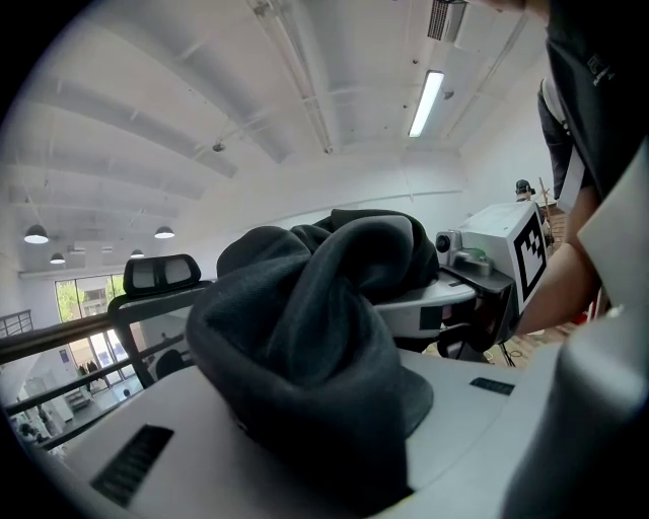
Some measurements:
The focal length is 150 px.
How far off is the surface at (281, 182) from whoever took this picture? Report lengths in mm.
3172
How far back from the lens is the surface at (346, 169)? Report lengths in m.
2.883
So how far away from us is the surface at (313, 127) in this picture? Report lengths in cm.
213.7
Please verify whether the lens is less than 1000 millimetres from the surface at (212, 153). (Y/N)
N.
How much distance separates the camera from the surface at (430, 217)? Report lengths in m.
2.645
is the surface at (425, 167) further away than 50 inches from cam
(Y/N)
Y.
